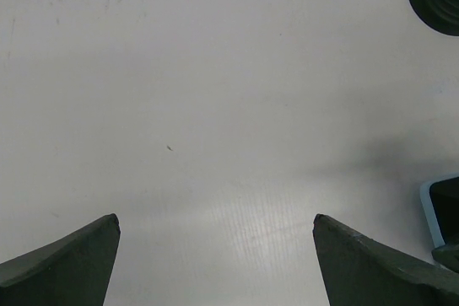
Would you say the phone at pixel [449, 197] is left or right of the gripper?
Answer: right
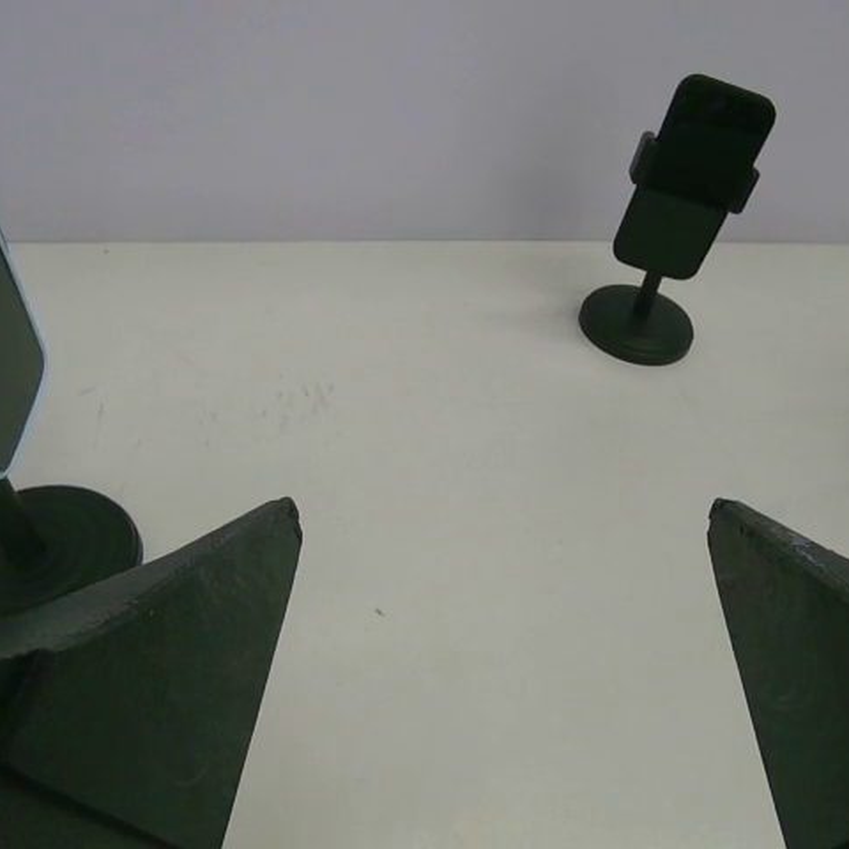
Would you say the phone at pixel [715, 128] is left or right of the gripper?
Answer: right
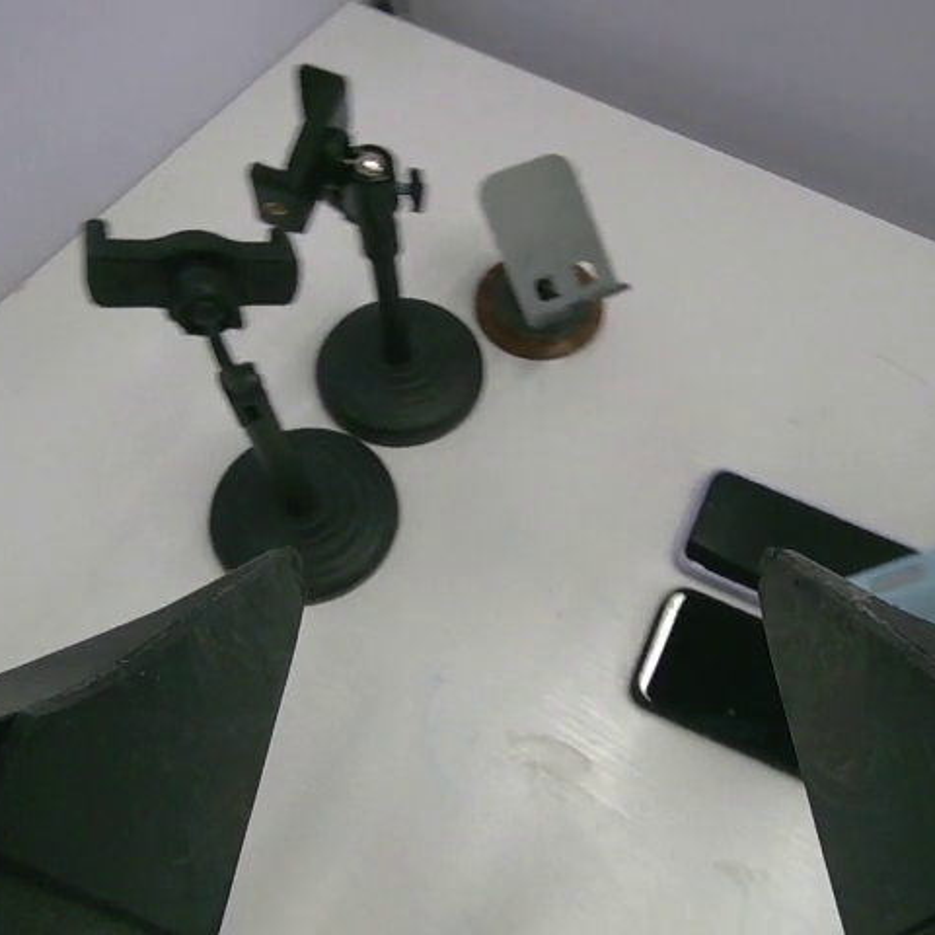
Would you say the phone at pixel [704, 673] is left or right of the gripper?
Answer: right
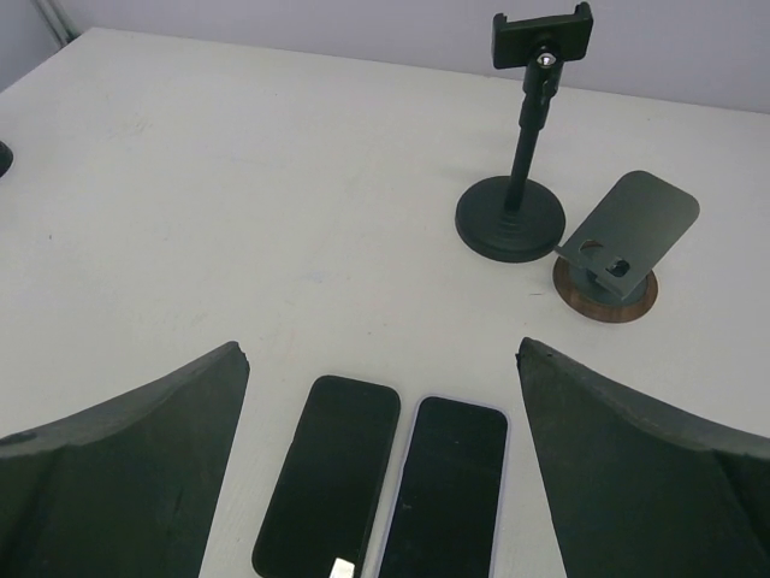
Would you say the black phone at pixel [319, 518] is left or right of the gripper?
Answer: left
